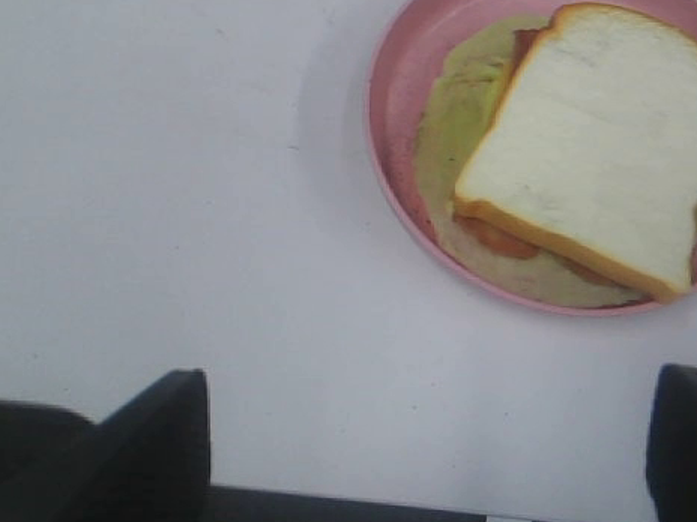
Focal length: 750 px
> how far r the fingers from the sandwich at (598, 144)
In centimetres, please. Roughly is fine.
~25 cm
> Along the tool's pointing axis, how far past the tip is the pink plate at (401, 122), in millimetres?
~284 mm
